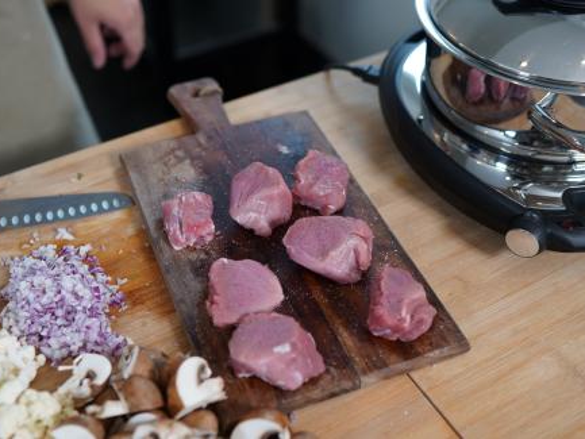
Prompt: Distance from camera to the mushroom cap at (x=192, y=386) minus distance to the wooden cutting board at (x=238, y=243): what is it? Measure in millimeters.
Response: -155 mm

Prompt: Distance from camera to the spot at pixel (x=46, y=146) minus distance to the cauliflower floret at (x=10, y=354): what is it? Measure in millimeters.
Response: 364 mm

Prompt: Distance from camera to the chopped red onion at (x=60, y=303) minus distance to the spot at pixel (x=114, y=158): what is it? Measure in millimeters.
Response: -183 mm

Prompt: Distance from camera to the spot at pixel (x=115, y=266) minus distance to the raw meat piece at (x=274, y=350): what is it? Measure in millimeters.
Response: 125 mm

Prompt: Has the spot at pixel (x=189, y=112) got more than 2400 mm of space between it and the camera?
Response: No

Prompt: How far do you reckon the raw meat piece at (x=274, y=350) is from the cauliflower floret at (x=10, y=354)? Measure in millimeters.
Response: 240 mm

